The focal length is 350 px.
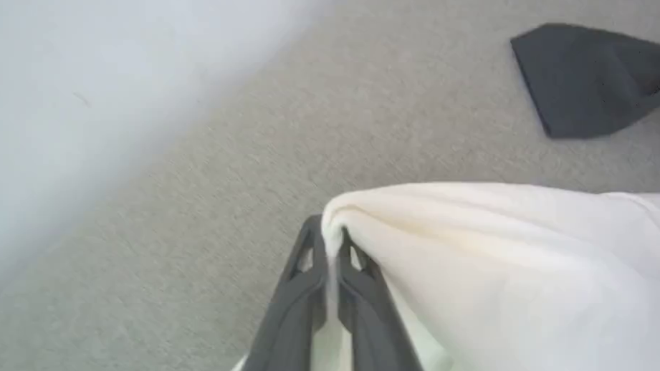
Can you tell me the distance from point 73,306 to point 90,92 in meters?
0.185

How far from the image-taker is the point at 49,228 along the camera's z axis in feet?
1.230

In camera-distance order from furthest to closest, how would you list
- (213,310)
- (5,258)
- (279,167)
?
1. (5,258)
2. (279,167)
3. (213,310)

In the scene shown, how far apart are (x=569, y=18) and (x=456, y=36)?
12.1 cm

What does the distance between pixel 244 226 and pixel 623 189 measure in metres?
0.270

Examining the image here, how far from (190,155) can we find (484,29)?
30.9 cm

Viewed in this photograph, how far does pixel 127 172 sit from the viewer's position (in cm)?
40.1

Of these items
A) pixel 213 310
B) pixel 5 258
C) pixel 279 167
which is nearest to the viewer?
pixel 213 310

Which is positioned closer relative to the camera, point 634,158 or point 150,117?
point 634,158

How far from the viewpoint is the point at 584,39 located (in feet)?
1.026

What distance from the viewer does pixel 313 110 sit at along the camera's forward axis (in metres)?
0.314

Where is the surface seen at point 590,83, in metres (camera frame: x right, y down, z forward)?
(0.219, -0.086, 0.283)

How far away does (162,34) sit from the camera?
1.074 ft

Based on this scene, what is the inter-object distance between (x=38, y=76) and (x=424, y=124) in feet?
1.022

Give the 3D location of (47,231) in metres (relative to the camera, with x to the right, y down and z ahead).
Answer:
(-0.298, 0.049, 0.376)

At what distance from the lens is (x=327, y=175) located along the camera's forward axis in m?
0.271

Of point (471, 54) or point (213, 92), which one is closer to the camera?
point (471, 54)

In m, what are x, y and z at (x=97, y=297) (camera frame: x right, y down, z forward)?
(-0.161, 0.078, 0.248)

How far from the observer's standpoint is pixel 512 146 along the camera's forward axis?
0.264 meters

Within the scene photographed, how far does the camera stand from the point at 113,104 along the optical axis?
339 mm

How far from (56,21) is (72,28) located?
12 mm

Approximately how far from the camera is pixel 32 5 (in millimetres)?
246
